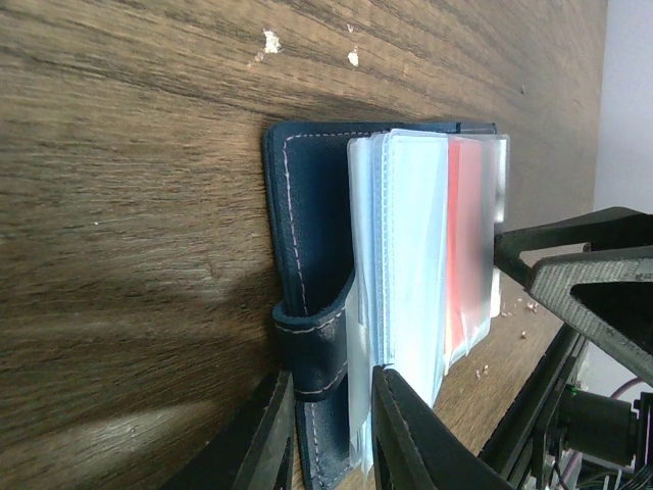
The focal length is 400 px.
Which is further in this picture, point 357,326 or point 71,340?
point 357,326

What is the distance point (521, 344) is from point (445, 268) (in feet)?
0.696

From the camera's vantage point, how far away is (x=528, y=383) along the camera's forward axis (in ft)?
1.147

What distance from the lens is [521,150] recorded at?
0.268 meters

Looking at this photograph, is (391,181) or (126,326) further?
(391,181)

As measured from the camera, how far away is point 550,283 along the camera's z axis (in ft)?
0.523

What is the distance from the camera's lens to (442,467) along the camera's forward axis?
5.4cm

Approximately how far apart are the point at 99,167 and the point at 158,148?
1.1 cm

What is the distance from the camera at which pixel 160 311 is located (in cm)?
7.6

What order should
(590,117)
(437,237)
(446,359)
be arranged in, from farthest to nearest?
(590,117) > (446,359) > (437,237)

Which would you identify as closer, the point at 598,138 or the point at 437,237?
the point at 437,237

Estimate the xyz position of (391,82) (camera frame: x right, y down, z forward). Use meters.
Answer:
(0.020, -0.056, 0.133)

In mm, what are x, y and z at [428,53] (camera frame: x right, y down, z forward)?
(37, -75, 153)

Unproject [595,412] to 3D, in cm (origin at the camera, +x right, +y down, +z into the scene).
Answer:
(26.7, 16.6, 39.9)

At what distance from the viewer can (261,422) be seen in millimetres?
68

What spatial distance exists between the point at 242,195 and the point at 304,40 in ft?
0.145

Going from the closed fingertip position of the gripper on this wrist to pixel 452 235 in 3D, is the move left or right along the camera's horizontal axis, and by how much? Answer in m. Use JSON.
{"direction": "right", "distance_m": 0.045}

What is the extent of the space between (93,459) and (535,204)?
1.056 ft

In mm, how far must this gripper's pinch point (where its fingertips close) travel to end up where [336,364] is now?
7

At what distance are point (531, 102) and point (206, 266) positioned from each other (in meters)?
0.278

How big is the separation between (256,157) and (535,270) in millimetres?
125

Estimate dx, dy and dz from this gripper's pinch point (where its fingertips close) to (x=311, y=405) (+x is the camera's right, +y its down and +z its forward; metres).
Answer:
(-0.006, 0.006, 0.009)

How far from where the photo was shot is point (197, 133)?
0.258 feet

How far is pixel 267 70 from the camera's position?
0.092m

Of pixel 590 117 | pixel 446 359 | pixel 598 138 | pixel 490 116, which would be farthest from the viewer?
pixel 598 138

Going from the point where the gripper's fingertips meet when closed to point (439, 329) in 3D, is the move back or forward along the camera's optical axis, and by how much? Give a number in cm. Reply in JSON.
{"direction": "forward", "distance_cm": 4.6}

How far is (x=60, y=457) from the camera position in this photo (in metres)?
0.064
